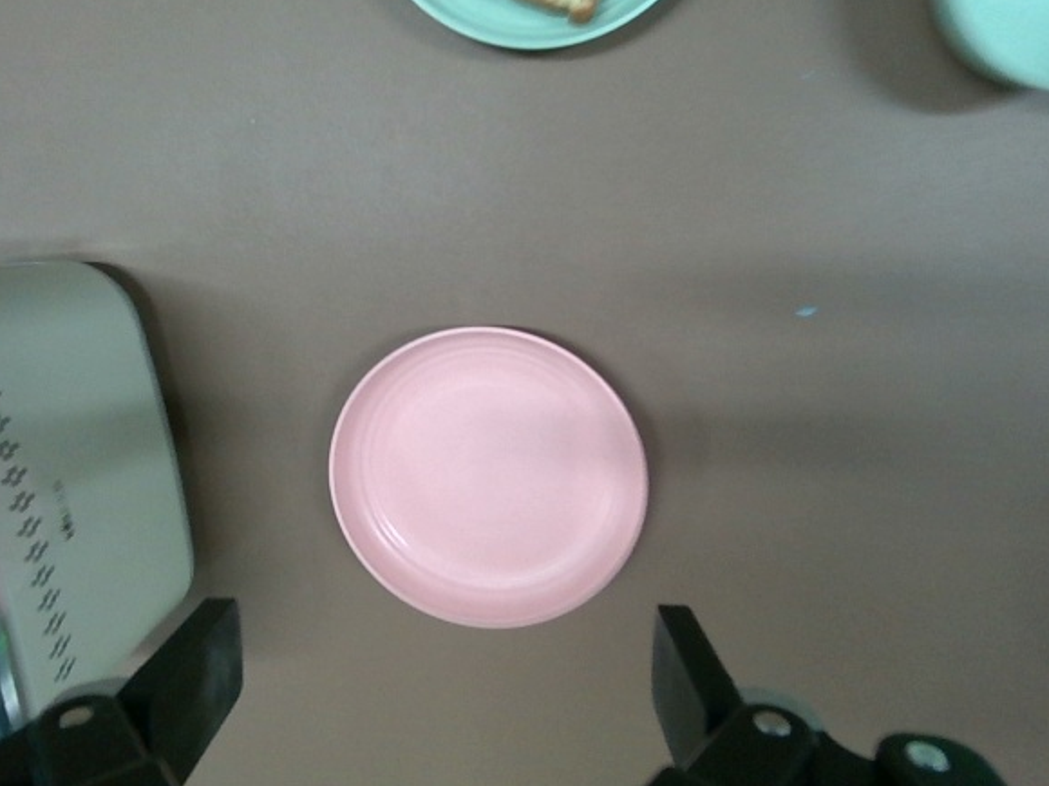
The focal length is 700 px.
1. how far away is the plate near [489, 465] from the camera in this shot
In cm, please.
45.7 centimeters.
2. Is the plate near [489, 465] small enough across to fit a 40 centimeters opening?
Yes.
